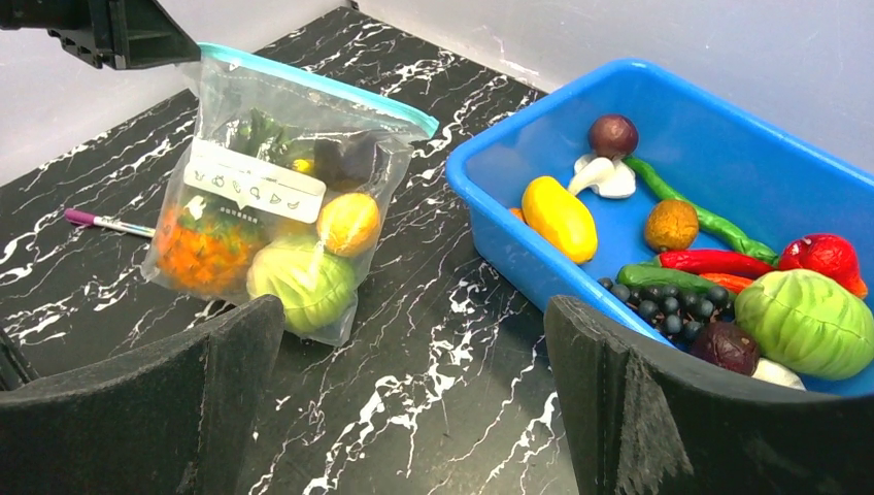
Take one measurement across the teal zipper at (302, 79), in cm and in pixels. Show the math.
Real size ≈ 22.8 cm
Edge pixels: (202, 43), (437, 128)
Size in the image = sqrt((437 - 202)^2 + (128 - 43)^2) = 250 px
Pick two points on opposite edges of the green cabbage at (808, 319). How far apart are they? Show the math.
Real size ≈ 8.1 cm
Edge pixels: (786, 366), (829, 279)
Size in the image = sqrt((829 - 786)^2 + (366 - 279)^2) = 97 px
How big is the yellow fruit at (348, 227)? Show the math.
Real size ≈ 5.6 cm
Edge pixels: (348, 193), (348, 256)
Size in the image = 256 - 193 = 63 px
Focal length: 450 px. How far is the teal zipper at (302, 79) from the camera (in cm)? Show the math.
Distance = focal length * real size / size in the image = 450 * 22.8 / 250 = 41.0 cm
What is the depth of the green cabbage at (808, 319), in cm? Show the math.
Distance = focal length * real size / size in the image = 450 * 8.1 / 97 = 37.6 cm
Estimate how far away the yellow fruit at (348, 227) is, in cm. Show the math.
Distance = focal length * real size / size in the image = 450 * 5.6 / 63 = 40.0 cm
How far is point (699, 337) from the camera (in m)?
0.393
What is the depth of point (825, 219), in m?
0.439
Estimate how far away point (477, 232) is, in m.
0.471
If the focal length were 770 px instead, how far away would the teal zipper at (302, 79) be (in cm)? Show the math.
Distance = focal length * real size / size in the image = 770 * 22.8 / 250 = 70.2 cm
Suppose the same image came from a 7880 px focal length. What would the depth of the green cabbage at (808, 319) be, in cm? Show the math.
Distance = focal length * real size / size in the image = 7880 * 8.1 / 97 = 658.0 cm
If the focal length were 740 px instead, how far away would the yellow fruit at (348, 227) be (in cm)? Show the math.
Distance = focal length * real size / size in the image = 740 * 5.6 / 63 = 65.8 cm
